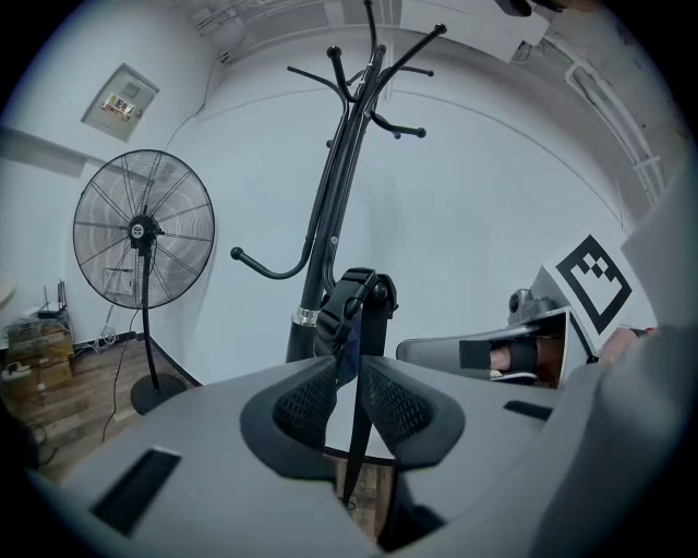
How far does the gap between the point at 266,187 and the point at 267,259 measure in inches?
15.31

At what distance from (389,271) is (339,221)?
0.469 meters

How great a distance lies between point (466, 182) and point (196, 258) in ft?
4.828

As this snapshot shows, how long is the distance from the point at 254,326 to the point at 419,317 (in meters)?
0.784

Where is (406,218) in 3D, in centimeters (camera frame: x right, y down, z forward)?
(25.1, -25.3, 67.3)

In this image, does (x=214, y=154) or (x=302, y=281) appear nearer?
(x=302, y=281)

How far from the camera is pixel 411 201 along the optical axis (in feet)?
2.201

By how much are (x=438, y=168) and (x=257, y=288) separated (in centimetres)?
105.9

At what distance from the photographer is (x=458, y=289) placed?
63.9cm

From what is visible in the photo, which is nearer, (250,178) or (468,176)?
(468,176)

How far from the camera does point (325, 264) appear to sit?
24.1 centimetres

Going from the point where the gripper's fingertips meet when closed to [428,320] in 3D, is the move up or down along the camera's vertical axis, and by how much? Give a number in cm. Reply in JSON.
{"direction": "down", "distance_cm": 13.6}

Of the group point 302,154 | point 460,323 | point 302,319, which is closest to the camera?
point 302,319

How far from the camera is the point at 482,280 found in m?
0.623

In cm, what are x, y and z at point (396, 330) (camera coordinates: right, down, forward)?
(20.4, 23.1, 66.9)

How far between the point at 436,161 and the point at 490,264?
1.816ft

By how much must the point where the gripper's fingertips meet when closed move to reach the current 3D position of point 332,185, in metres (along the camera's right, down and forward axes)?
(-0.034, -0.198, 0.133)

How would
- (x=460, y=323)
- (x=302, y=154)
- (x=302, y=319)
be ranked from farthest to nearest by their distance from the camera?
(x=302, y=154), (x=460, y=323), (x=302, y=319)

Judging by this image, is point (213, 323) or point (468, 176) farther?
point (213, 323)

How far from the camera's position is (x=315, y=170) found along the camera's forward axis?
2.380 ft

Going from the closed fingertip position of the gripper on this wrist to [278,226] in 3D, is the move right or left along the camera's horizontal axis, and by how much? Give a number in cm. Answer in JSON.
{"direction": "left", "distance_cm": 34.1}

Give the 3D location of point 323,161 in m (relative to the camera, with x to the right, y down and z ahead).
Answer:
(-0.125, -0.574, 0.723)

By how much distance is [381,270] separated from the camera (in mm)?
681

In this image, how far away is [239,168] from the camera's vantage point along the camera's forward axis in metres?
0.788

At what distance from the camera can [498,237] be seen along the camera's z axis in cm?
61.3

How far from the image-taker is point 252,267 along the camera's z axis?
0.788 ft

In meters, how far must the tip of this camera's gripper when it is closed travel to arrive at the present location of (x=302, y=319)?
0.160
